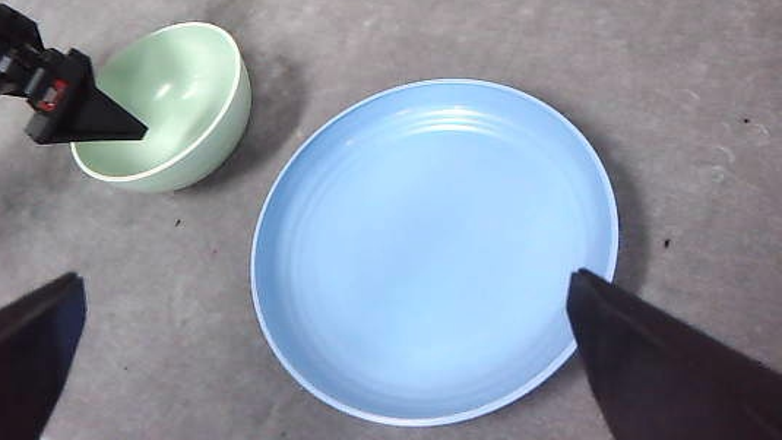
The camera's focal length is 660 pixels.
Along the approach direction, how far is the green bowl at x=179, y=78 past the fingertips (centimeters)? Approximately 39.8 cm.
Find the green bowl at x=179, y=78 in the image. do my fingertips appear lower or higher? In the image, the fingertips appear lower than the green bowl at x=179, y=78.
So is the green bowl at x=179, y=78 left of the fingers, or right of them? Left, I think.
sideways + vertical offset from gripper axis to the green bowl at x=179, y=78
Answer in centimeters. To center the green bowl at x=179, y=78 on the tool axis, the gripper moves 11.6 cm to the left and 7.5 cm down.
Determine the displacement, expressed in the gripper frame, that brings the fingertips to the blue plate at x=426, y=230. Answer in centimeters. Go 5.6 cm to the right, 11.4 cm down and 22.3 cm forward.
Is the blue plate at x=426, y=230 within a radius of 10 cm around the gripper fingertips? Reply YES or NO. NO
